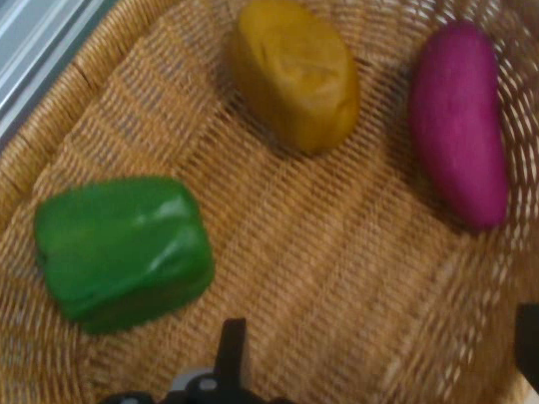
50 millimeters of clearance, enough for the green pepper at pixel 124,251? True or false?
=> false
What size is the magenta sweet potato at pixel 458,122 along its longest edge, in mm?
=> About 111 millimeters.
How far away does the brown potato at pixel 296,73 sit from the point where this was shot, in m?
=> Close to 0.313 meters.
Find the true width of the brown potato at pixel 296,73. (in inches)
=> I'd put it at 3.4 inches.
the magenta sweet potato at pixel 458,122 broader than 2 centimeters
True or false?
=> true
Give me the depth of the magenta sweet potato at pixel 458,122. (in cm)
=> Around 30.9 centimeters.
